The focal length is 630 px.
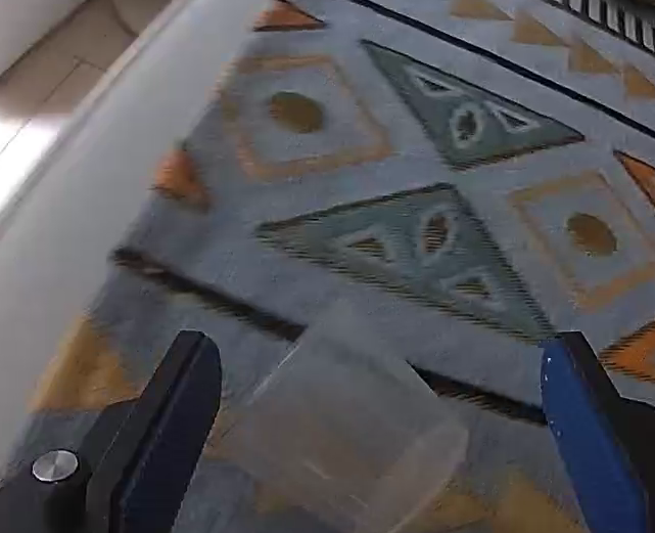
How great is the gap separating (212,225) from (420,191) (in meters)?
0.060

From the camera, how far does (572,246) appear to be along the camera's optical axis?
0.180m

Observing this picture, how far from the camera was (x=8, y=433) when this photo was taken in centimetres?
11.5

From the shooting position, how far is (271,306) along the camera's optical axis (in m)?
0.147

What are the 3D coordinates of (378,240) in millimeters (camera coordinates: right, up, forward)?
(13, 7, 164)

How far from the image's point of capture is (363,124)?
0.182 metres

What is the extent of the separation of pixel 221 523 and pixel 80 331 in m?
0.050

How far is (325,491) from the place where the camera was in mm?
128

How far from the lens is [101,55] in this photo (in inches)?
42.23

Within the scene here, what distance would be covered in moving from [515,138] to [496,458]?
106 millimetres

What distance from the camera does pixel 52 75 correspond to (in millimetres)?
1020

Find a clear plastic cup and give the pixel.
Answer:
(354, 437)

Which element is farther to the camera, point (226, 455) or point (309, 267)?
point (309, 267)

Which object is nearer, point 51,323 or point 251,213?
point 51,323

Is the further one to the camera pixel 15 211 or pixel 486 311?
pixel 486 311

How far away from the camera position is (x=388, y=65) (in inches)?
7.77

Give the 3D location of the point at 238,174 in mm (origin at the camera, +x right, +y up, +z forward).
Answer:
(-23, 24, 162)

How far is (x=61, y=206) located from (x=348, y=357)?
0.078 metres
